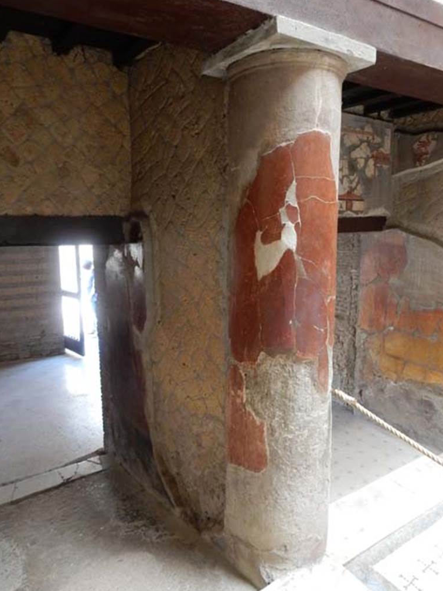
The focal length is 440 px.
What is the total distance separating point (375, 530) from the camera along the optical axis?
1470 millimetres

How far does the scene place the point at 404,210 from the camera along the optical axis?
2568 mm

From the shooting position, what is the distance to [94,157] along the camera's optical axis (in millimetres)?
1695

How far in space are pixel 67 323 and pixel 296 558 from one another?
491 cm

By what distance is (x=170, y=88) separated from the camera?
1482mm

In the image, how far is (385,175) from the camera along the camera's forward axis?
2.54 metres

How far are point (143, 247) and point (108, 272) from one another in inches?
18.1

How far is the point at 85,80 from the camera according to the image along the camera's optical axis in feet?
5.38

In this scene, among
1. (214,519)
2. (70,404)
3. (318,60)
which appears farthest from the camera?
(70,404)

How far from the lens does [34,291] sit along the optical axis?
17.7ft

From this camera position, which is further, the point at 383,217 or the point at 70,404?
the point at 70,404

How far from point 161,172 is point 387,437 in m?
2.20

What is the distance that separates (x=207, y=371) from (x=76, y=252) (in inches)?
179

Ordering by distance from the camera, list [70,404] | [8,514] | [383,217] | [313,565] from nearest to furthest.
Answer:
[313,565] → [8,514] → [383,217] → [70,404]

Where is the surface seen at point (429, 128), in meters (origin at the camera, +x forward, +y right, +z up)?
(2.36, 1.12, 0.90)

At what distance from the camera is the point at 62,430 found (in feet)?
11.2

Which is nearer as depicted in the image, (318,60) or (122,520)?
(318,60)

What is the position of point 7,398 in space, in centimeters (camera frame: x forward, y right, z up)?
(407, -197, -96)

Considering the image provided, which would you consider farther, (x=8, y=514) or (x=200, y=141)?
(x=8, y=514)

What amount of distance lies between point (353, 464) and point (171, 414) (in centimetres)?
130

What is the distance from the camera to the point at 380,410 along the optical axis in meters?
2.85

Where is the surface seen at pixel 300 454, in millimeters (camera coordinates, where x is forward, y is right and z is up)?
(1227, 221, -443)

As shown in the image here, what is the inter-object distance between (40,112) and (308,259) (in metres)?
1.11
